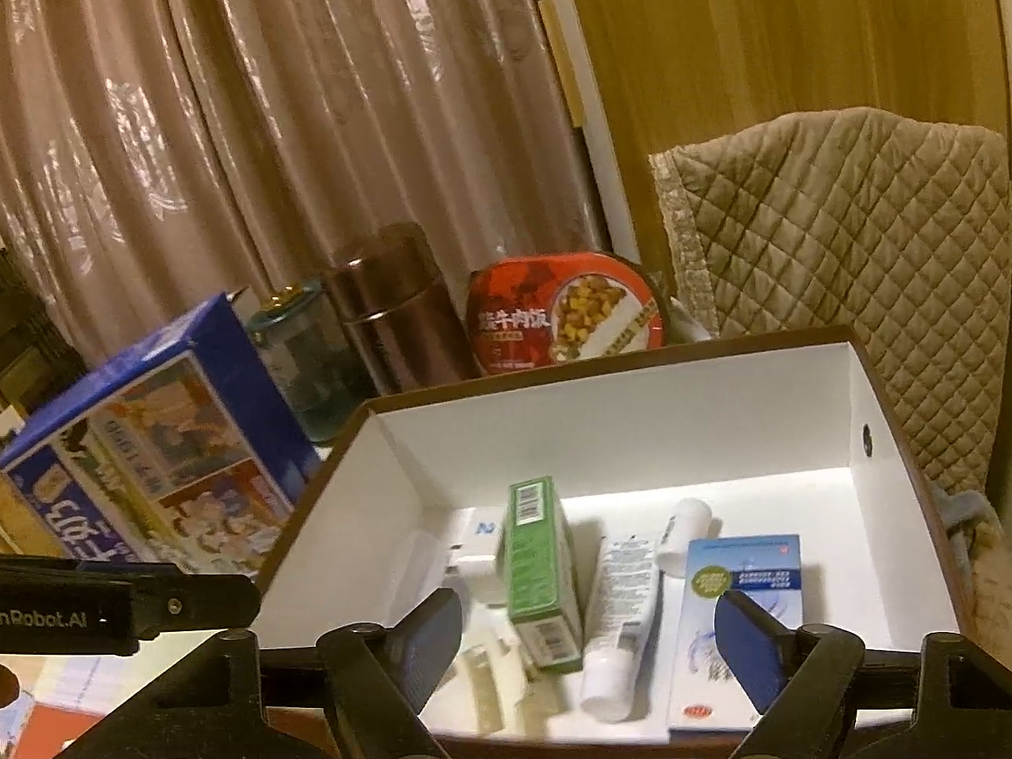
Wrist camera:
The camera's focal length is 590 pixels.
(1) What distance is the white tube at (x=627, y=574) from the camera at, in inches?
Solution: approx. 14.4 in
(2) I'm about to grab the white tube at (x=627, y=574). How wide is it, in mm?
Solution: approx. 37 mm
